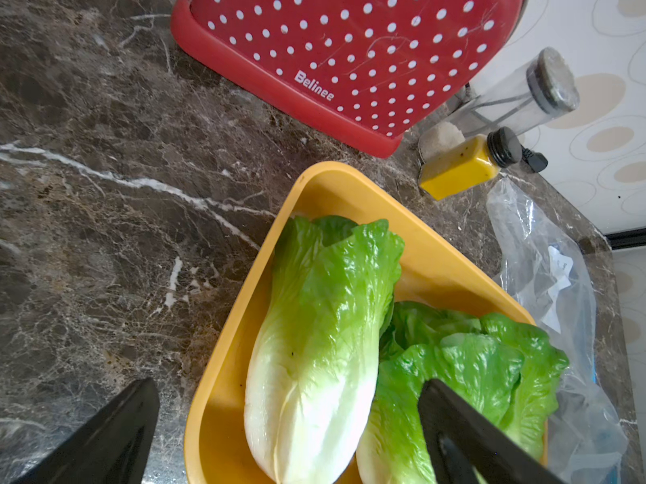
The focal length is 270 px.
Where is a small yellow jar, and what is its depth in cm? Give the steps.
Position in the image: (468, 165)
Edges: (459, 144), (479, 183)
Apparent size = sqrt((479 - 459)^2 + (183 - 144)^2) = 44 px
Real size: about 5.1 cm
Depth = focal length * real size / apparent size = 270 * 5.1 / 44 = 31.3 cm
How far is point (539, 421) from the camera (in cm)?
22.6
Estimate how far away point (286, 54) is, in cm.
24.3
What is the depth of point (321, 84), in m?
0.263
